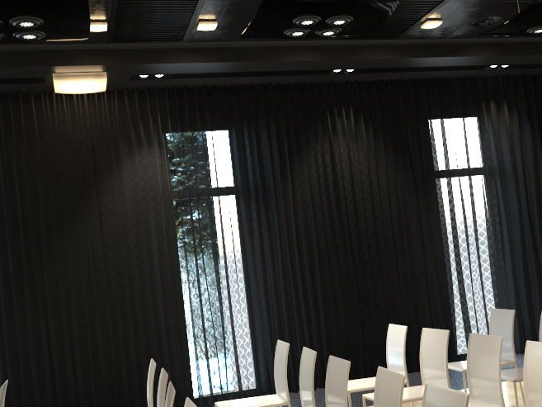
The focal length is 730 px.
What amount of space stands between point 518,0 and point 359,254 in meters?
3.20

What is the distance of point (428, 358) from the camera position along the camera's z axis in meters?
5.14

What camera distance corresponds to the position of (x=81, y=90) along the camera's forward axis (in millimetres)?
7576

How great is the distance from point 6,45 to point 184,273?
2.81 m

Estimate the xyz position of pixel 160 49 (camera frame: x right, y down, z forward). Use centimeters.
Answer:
(-107, -149, 729)

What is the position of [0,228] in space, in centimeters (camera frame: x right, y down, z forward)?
(-267, 25, 743)

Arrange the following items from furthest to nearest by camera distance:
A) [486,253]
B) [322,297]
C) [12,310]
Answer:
[486,253], [322,297], [12,310]

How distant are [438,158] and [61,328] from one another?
4.69 m

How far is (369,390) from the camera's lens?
7.68m

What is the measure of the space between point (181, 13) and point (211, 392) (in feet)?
12.7

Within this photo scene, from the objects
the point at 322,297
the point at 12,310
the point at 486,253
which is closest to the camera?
the point at 12,310

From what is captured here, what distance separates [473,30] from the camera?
767 cm

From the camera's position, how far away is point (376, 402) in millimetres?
3685

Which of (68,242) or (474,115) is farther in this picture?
(474,115)

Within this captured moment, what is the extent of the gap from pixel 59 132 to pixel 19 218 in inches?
38.4

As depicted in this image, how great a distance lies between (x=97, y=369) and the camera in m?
7.62

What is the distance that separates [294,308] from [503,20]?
3746mm

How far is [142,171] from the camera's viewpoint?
311 inches

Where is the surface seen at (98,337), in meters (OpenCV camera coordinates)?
(-1.74, 1.36, 7.49)

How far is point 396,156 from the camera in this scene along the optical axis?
861 centimetres

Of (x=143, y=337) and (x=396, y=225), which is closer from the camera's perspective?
(x=143, y=337)

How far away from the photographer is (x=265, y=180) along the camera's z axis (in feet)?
26.8

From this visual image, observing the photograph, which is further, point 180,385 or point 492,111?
point 492,111
